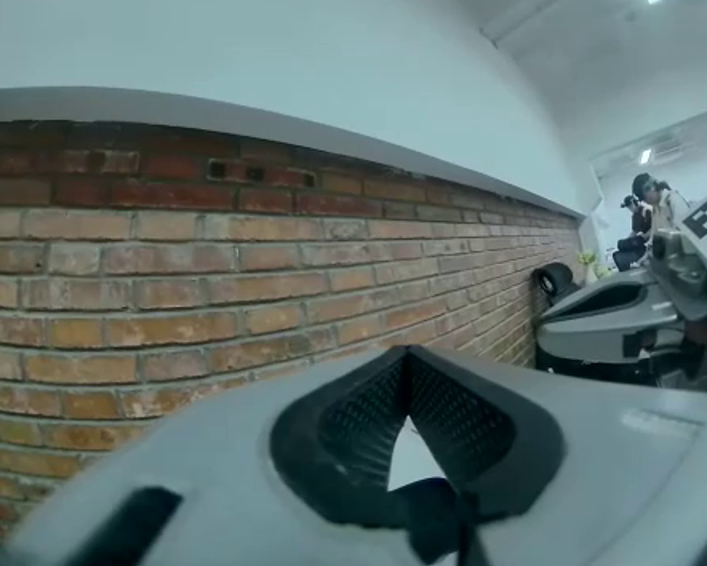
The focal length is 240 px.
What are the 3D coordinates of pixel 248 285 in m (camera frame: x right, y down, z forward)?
(-0.197, 0.009, 0.456)

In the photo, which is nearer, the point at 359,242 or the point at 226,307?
the point at 226,307

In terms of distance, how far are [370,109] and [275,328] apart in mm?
497

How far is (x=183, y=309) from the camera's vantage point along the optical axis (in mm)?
400

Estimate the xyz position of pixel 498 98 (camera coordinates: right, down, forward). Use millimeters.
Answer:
(724, -936, 861)

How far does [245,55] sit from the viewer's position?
1.010ft

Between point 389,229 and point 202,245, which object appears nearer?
point 202,245

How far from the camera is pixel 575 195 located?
5.260 feet

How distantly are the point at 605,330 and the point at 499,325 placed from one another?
860mm

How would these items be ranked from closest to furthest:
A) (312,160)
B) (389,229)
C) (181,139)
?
(181,139) < (312,160) < (389,229)

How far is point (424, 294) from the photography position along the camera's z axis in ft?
2.189

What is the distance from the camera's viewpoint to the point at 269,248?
477mm

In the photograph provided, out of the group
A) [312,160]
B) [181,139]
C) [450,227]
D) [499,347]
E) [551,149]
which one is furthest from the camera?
[551,149]

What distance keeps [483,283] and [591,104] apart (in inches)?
116.93

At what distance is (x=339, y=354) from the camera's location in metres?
0.534

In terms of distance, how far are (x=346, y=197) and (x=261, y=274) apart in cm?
26.7

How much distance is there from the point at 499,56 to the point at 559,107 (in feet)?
5.116

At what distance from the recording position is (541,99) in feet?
5.129

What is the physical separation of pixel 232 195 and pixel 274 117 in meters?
0.172

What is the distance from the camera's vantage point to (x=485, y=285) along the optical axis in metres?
0.828

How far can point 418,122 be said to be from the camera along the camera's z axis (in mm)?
516

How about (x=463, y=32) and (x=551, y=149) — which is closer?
(x=463, y=32)

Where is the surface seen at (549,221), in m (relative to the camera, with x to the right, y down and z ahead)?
(1.406, -0.395, 1.352)
